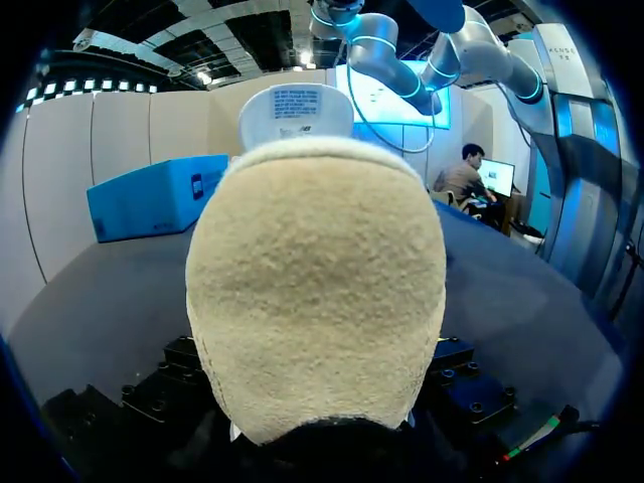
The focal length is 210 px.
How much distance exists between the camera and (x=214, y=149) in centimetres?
221.8

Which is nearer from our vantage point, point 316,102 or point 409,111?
point 316,102

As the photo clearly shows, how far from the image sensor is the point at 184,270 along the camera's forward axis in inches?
8.85

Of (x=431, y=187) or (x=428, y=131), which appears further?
(x=431, y=187)

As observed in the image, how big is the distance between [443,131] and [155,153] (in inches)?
124.05

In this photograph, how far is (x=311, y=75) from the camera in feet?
5.86

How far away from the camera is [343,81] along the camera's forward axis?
5.168ft

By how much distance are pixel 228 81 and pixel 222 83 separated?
172 millimetres

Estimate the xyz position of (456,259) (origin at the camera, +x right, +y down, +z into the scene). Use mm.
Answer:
(182, 17, 243)

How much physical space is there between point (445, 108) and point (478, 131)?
0.96 m

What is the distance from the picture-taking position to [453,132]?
5.782 feet

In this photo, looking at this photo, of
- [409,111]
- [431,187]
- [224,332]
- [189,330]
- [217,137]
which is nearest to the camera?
[224,332]

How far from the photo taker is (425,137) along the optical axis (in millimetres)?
1715

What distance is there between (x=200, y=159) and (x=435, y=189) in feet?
6.58

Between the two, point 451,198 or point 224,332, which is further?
point 451,198

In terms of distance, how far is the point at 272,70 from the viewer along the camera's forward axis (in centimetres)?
389.0

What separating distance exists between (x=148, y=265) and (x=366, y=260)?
1.042ft

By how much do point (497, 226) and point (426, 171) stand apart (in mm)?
1085

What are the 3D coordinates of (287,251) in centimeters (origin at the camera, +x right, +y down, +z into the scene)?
(-0.6, 0.1, 4.2)

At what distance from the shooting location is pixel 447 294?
18.1 cm

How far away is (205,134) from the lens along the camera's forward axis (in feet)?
7.06

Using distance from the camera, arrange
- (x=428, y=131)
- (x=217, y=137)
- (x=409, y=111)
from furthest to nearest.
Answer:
1. (x=217, y=137)
2. (x=428, y=131)
3. (x=409, y=111)

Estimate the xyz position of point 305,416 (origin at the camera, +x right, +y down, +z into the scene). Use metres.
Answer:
(-0.004, 0.043, 0.041)
